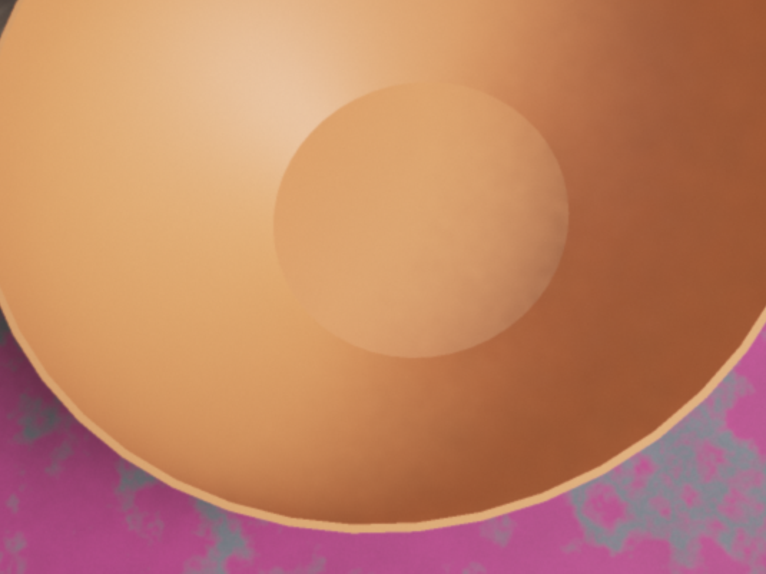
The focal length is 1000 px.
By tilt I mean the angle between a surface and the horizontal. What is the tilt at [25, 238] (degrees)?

72

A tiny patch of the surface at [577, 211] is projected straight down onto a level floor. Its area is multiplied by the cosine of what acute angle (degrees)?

39

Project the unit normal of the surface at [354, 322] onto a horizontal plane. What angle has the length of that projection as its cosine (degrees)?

90

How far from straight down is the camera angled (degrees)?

20

